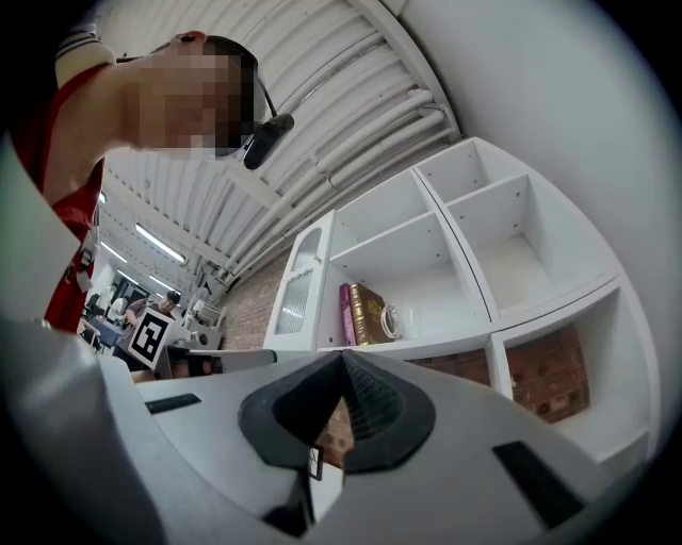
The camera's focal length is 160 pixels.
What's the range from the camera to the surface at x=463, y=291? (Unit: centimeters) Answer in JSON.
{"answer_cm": 40.5}
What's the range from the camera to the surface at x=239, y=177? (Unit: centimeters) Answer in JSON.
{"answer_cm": 138.4}
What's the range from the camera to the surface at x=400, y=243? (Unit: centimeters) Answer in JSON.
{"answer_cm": 48.6}
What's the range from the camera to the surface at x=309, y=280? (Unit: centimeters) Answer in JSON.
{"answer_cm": 58.9}
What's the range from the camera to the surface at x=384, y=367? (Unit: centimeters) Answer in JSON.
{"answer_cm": 8.2}
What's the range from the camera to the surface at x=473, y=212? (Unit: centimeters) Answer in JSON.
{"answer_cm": 35.7}
